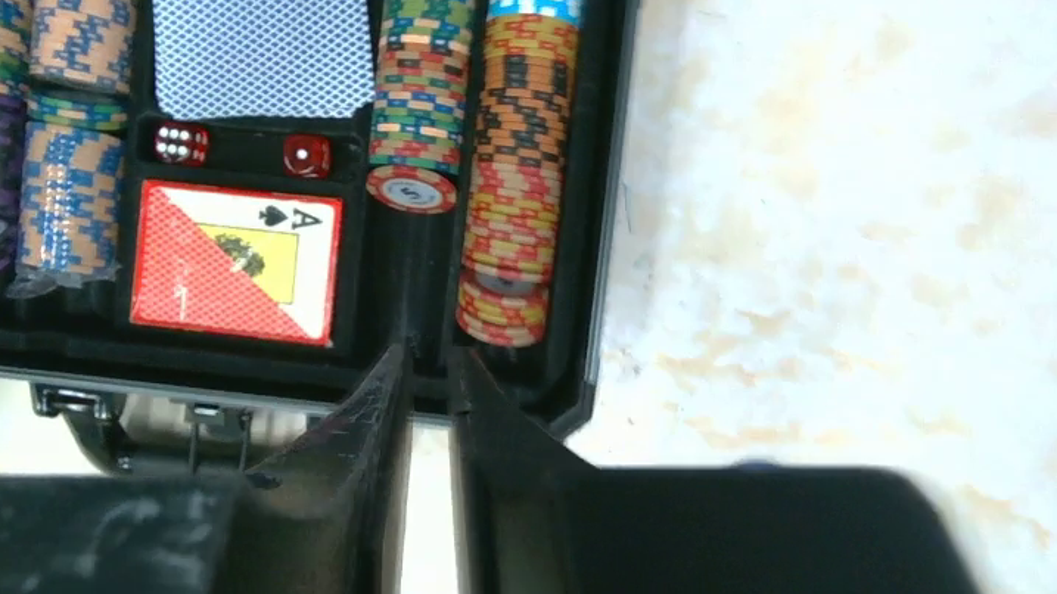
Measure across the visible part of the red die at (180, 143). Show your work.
True size ≈ 2.2 cm
Endpoints: (155, 141), (207, 146)
Size in pixels = √((207 - 155)² + (146 - 141)²) = 52 px
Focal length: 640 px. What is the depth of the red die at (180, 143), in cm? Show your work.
Depth = focal length · true size / size in pixels = 640 · 2.2 / 52 = 27.1 cm
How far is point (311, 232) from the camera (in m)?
0.281
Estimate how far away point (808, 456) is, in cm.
31.4
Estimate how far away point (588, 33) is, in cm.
26.2
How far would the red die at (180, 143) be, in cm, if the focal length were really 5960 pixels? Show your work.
Depth = focal length · true size / size in pixels = 5960 · 2.2 / 52 = 252.2 cm
